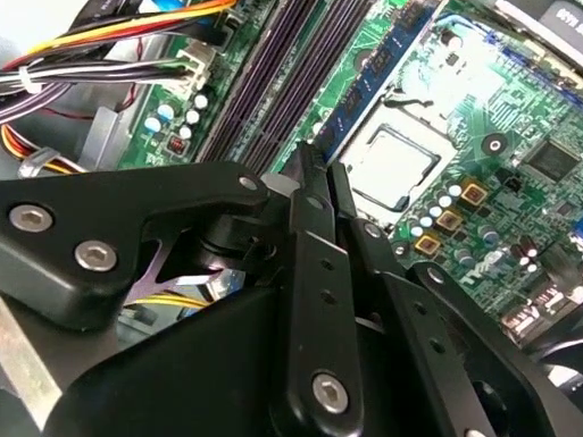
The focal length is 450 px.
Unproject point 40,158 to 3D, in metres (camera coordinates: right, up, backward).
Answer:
(-0.119, 0.028, -0.208)

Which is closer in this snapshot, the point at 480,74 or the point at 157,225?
the point at 157,225

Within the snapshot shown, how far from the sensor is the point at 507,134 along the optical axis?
216 mm

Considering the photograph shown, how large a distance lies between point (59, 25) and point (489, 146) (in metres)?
0.218

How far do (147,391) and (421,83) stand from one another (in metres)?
0.185

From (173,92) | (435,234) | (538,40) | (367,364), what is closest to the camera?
(367,364)

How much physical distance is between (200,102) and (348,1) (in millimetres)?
77

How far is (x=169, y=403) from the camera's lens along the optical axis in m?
0.061

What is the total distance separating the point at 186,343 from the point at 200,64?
14.1 centimetres

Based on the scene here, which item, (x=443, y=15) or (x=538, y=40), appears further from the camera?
(x=443, y=15)

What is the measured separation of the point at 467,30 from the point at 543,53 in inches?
2.80

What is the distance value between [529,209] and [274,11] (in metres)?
0.164

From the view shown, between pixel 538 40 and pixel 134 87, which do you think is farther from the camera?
pixel 134 87

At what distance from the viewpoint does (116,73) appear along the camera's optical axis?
0.530ft

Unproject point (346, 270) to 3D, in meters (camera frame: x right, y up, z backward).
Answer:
(0.012, -0.011, -0.097)

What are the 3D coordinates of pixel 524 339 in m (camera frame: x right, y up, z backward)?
(0.137, -0.072, -0.269)

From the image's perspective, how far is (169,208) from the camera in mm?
93

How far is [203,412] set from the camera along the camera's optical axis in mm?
62

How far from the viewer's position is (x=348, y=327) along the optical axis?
0.265 ft

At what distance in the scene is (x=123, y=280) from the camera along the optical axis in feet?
0.237

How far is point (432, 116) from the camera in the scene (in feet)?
0.690

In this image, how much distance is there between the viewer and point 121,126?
23.2 cm

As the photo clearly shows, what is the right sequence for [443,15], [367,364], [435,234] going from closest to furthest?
[367,364] < [443,15] < [435,234]
